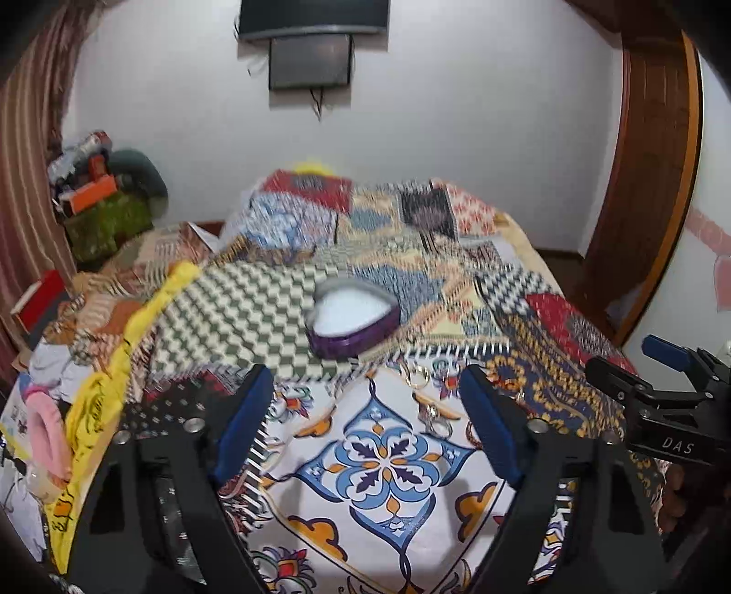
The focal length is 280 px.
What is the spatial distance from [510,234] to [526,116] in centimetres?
117.5

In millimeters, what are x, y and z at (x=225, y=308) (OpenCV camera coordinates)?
(-168, 16, 304)

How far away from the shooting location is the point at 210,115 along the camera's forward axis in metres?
1.092

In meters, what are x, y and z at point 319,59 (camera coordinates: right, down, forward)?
(-0.219, -1.098, 0.956)

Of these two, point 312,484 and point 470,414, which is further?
point 312,484

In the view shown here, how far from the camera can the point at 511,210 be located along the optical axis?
1610mm

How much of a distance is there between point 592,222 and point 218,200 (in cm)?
261.6

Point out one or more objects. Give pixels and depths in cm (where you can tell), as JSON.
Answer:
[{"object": "yellow cloth", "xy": [111, 388]}, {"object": "multicoloured quilt", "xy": [389, 462], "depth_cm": 15.6}]

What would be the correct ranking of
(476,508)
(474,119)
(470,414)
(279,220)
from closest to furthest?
(470,414) < (476,508) < (279,220) < (474,119)

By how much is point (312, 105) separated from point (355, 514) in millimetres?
1512

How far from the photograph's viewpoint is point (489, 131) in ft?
4.237

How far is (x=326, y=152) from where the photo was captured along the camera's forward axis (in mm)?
1323

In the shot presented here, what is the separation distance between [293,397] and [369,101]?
1.424 m

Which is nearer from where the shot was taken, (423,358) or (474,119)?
(423,358)

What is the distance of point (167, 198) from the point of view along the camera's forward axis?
1.313 metres

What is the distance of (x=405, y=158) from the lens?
1.381 metres

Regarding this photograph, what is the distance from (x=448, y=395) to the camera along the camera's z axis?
21.3cm

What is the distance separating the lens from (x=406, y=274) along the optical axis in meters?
0.398
